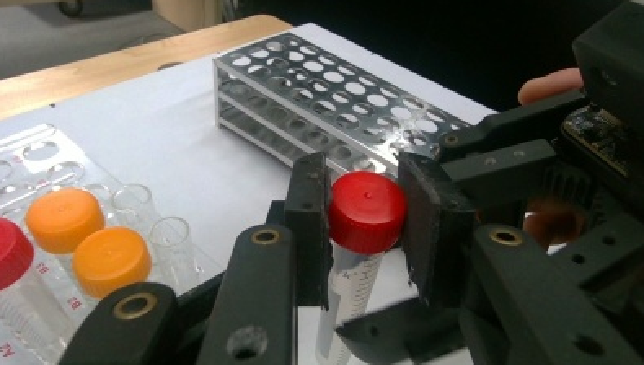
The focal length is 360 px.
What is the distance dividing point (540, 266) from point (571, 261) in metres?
0.044

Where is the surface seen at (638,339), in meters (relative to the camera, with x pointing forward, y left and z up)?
(0.058, -0.052, -0.026)

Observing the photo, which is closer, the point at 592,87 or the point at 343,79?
the point at 592,87

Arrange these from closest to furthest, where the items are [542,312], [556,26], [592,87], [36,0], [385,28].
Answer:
1. [542,312]
2. [592,87]
3. [556,26]
4. [385,28]
5. [36,0]

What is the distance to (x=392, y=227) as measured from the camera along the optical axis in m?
0.094

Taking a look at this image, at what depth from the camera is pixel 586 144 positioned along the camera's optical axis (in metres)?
0.115

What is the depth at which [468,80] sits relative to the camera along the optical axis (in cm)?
100.5

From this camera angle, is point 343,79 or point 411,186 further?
point 343,79

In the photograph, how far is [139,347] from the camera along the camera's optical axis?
51 millimetres

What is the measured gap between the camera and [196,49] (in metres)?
0.499

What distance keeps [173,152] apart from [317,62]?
0.506 ft

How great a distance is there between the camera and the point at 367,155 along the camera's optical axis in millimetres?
265

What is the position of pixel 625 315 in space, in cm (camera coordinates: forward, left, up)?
(6.3, -5.5, -2.4)

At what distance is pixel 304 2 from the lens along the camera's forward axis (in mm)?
1261

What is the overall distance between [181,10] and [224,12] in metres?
0.278

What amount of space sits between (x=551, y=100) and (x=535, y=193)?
0.123 ft

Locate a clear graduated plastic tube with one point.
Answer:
(356, 245)

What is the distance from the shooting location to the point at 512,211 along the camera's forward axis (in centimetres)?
14.4
